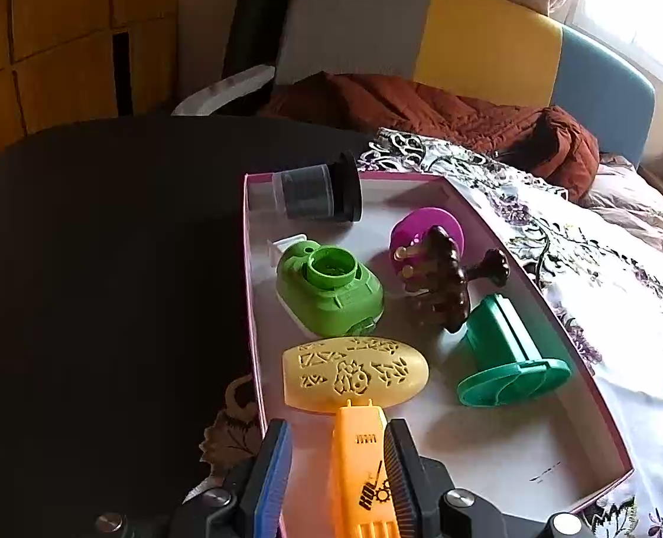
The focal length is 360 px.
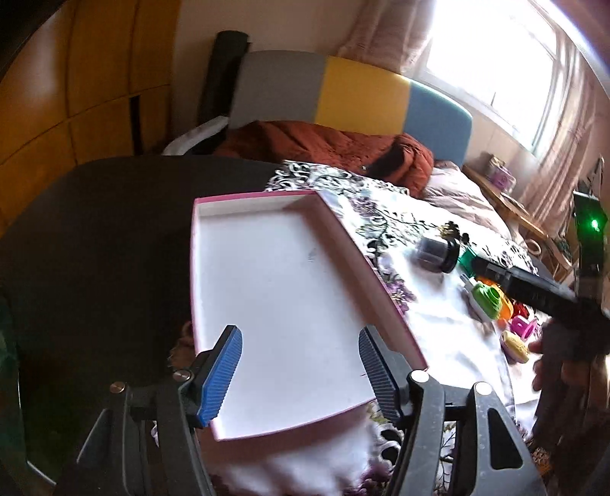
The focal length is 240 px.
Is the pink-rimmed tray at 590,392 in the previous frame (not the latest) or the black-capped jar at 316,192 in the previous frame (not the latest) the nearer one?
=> pink-rimmed tray
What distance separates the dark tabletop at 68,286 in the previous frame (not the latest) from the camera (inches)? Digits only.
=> 8.8
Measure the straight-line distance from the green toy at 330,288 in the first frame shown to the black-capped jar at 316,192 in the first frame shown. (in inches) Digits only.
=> 4.1
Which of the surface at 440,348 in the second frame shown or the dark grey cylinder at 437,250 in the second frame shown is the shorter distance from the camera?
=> surface at 440,348 in the second frame shown
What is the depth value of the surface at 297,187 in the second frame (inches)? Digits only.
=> 16.3
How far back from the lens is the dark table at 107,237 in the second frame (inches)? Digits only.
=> 10.4
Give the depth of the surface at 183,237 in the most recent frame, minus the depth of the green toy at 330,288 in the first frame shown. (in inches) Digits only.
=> 3.9
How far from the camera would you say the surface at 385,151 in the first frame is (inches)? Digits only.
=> 16.8
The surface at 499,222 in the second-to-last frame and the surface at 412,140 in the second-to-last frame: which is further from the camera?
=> surface at 412,140 in the second-to-last frame
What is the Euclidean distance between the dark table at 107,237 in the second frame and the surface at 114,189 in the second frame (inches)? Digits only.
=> 6.7
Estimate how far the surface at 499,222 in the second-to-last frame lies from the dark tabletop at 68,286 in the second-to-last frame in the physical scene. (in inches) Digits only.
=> 15.9
